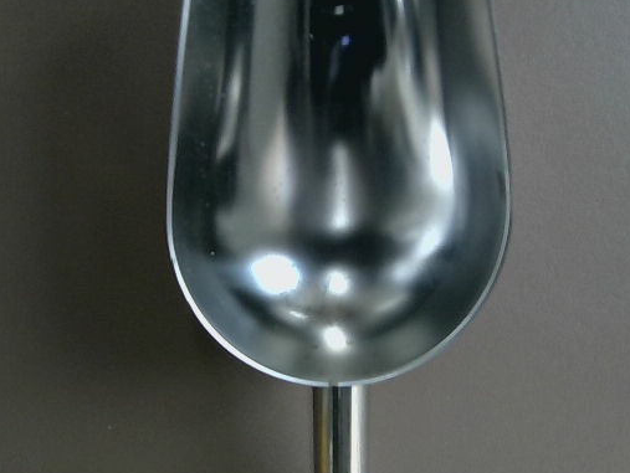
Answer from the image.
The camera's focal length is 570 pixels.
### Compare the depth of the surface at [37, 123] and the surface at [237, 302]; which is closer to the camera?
The surface at [237, 302].

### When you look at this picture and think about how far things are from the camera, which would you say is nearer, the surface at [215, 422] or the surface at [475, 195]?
The surface at [475, 195].

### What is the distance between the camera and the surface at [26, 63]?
18.9 cm.

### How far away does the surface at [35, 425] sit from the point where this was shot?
20.7 cm.

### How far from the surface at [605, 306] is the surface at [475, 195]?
8.4 cm.

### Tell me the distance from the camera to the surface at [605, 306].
21.7 cm.

